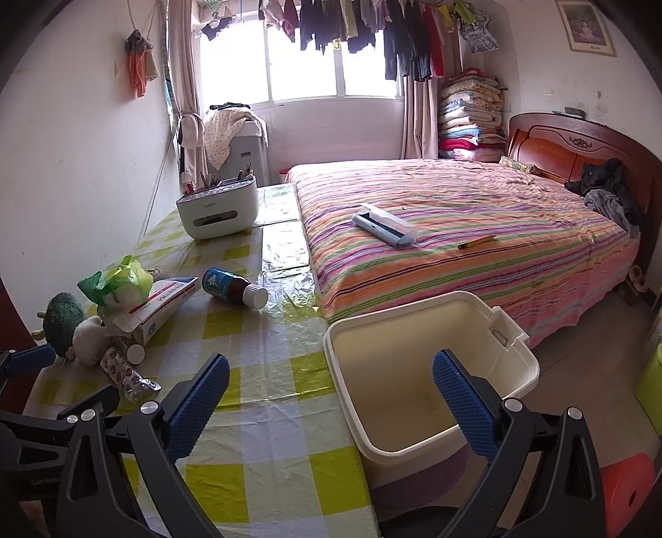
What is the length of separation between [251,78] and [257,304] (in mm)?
2808

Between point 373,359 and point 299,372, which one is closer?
point 299,372

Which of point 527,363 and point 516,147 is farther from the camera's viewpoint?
point 516,147

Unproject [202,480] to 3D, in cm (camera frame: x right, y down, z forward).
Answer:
(-10.8, 16.7, 14.4)

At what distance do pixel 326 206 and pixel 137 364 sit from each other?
1.985ft

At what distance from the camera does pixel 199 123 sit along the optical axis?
1329 mm

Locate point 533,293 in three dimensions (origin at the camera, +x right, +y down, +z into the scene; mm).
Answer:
(499, 29, 481)

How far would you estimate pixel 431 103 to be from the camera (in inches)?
83.97

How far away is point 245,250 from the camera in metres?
0.503

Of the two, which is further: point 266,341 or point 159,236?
point 159,236

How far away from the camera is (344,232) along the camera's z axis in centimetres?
51.8

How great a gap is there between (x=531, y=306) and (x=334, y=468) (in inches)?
24.20

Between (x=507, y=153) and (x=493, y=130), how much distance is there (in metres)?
0.277

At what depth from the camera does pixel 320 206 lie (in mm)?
715

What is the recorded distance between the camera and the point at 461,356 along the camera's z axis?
33.1 centimetres

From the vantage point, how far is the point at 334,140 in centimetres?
250.2

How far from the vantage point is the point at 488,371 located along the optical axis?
28.1cm

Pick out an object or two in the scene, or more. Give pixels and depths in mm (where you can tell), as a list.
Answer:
- cream bin [426, 373]
- striped cover [455, 240]: 456 mm
- red stool [629, 493]
